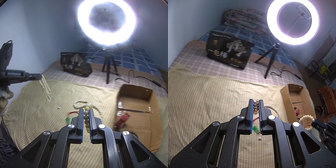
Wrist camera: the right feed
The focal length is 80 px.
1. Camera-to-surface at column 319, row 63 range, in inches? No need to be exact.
Approximately 68 inches.
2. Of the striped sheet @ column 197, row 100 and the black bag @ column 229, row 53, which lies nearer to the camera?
The striped sheet.
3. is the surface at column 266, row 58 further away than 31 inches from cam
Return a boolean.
False
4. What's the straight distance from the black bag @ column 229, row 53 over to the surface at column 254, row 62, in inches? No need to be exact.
Approximately 7 inches.
